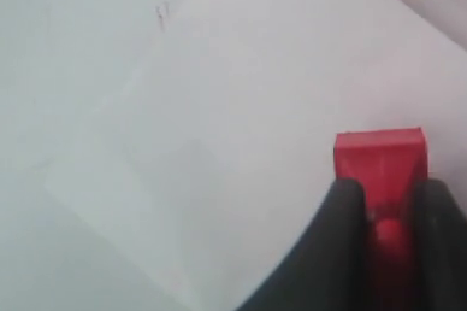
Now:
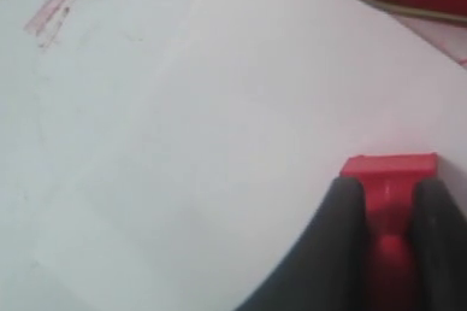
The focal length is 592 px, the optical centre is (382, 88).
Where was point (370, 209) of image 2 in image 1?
moved
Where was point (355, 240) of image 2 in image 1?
on the gripper
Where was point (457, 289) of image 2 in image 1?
on the gripper
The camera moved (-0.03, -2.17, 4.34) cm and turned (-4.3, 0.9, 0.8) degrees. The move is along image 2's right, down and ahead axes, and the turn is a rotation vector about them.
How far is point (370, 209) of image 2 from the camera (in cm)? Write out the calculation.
Match in image 1: it moved, so can't triangulate
Depth by eye ≈ 11.2 cm
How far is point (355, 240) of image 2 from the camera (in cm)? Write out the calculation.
Match in image 1: it moves with the camera, so can't triangulate
Depth by eye ≈ 9.9 cm
